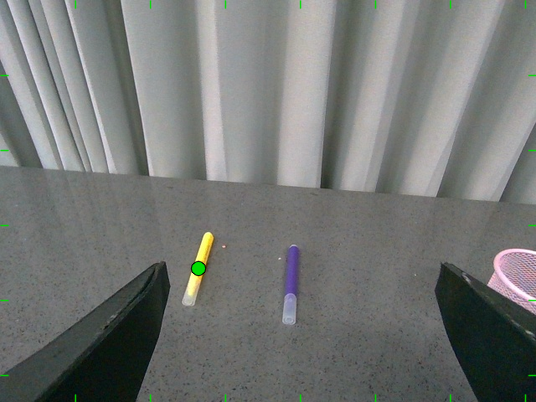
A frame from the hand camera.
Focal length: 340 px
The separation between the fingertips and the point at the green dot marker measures 36.3 cm.
